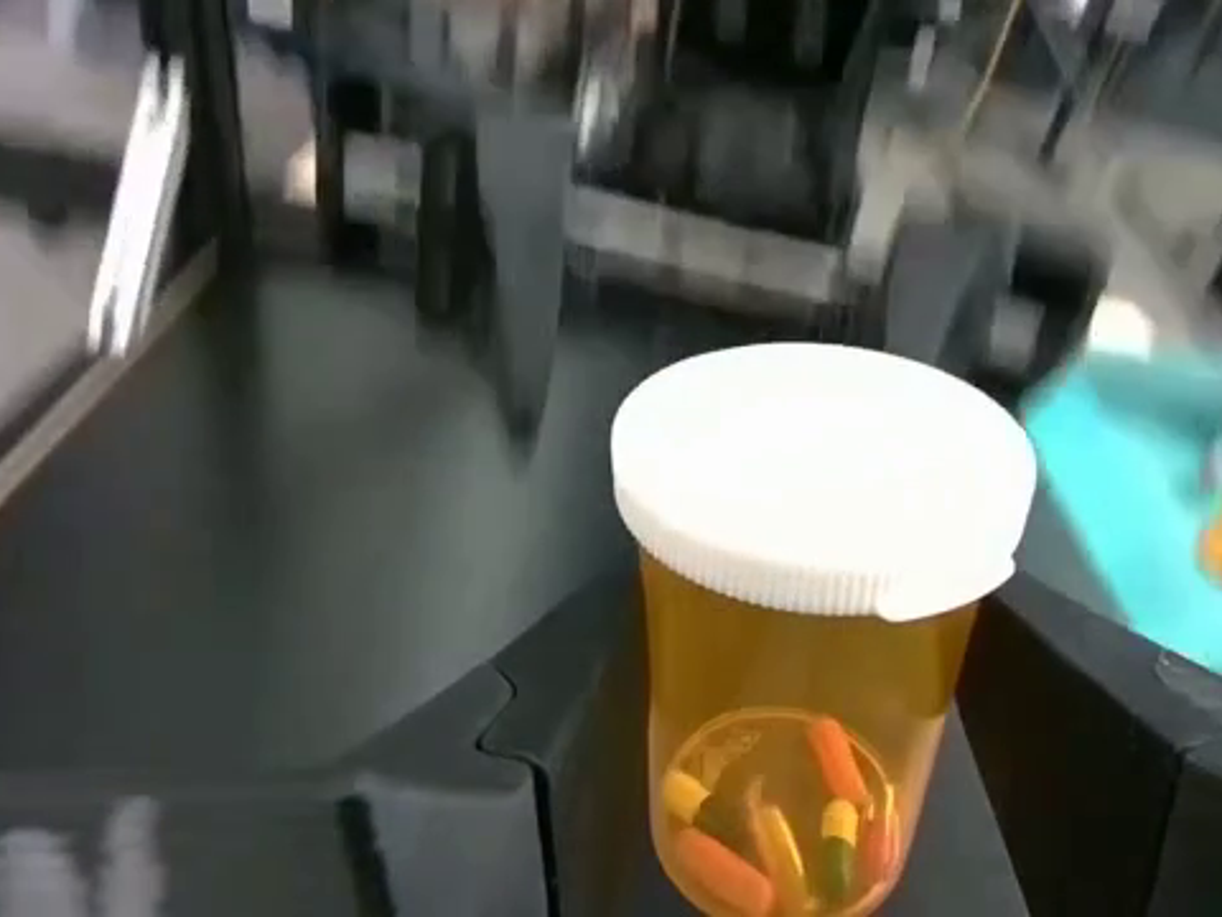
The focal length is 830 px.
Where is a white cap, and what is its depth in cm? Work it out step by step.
Pixel: (823, 469)
Edges: (614, 462), (1033, 496)
Span in pixels = √((1033 − 614)² + (496 − 462)²) = 420 px
Real span ≈ 4.1 cm
Depth = focal length × real span ÷ span in pixels = 830 × 4.1 ÷ 420 = 8.1 cm
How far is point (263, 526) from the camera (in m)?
0.36
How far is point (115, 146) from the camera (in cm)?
53.4
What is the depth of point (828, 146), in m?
0.20
